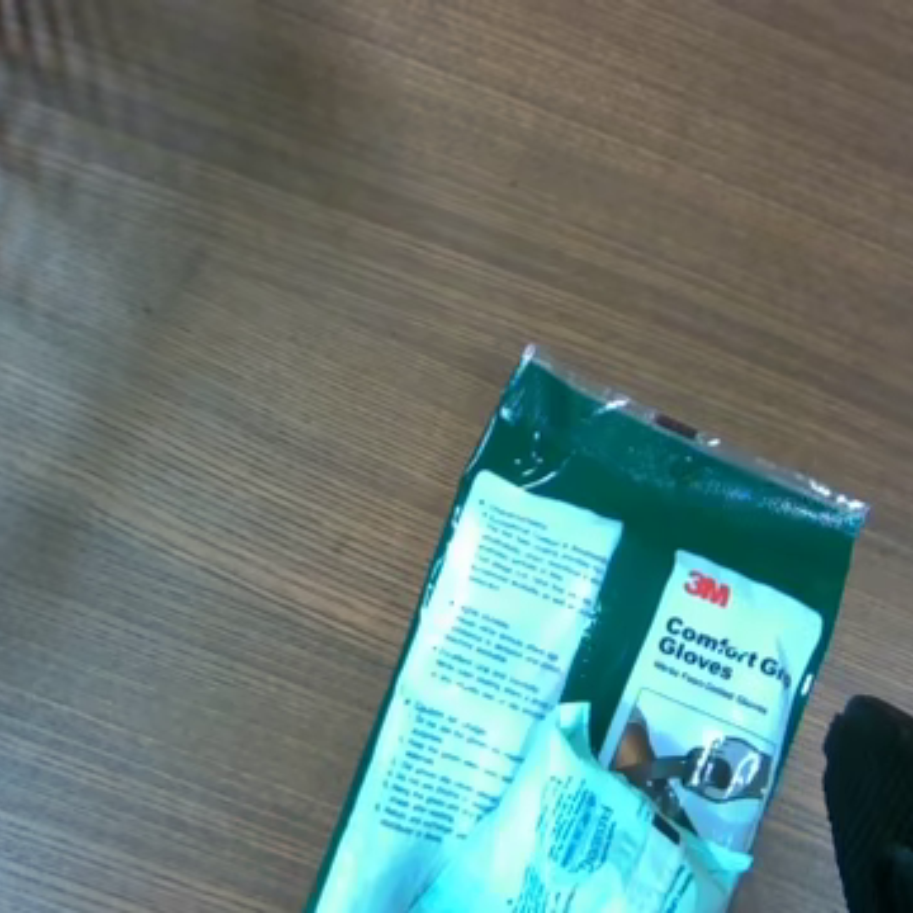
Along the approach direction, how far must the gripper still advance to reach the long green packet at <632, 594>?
Approximately 15.1 centimetres.
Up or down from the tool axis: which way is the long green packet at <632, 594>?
Move down.
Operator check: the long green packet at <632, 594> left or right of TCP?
Easy: right.
